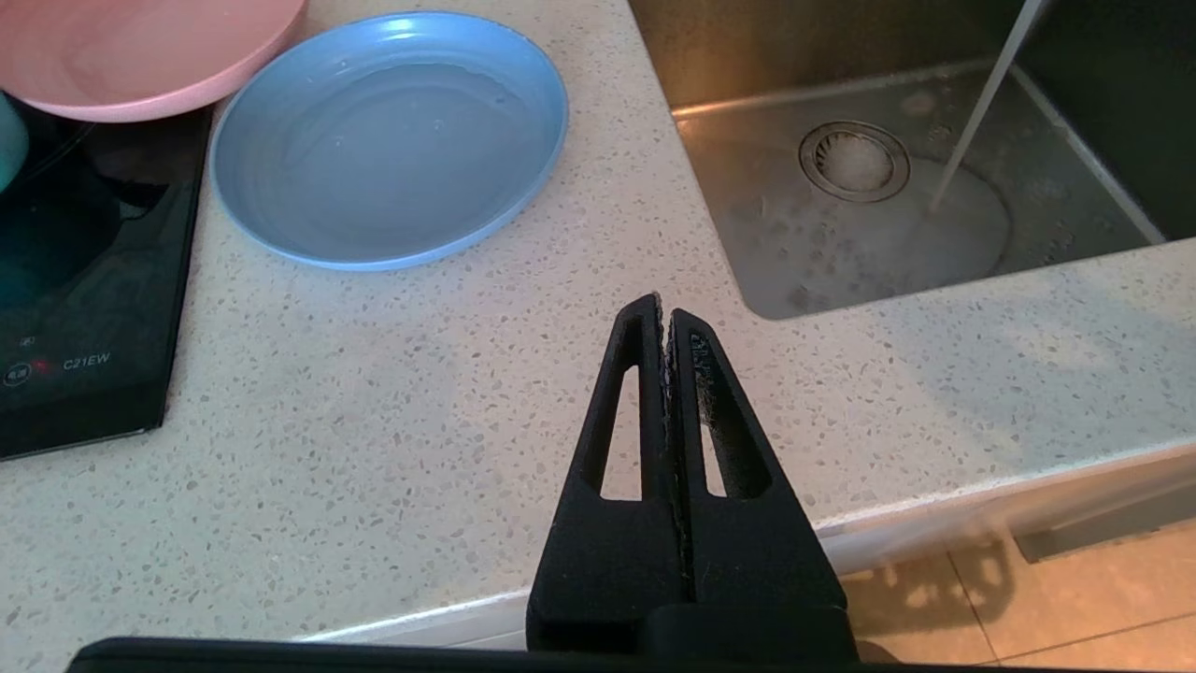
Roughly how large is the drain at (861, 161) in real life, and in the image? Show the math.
Real size: about 10.8 cm
Edge pixels: (800, 161), (908, 161)
Size in the image = 908 - 800 = 108 px
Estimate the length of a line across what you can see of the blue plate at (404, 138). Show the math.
Real size: about 20.5 cm
Edge pixels: (214, 187), (565, 97)
Size in the image = sqrt((565 - 214)^2 + (187 - 97)^2) = 362 px
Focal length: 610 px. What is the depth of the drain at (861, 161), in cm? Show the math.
Distance from the camera = focal length * real size / size in the image = 610 * 10.8 / 108 = 61.0 cm
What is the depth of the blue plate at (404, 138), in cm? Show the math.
Distance from the camera = focal length * real size / size in the image = 610 * 20.5 / 362 = 34.5 cm
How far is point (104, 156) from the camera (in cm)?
38.2
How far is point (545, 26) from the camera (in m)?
0.426
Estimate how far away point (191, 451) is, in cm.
28.5
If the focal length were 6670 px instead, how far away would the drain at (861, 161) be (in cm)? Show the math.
Distance from the camera = focal length * real size / size in the image = 6670 * 10.8 / 108 = 667.0 cm
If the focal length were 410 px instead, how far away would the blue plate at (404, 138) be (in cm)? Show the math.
Distance from the camera = focal length * real size / size in the image = 410 * 20.5 / 362 = 23.2 cm
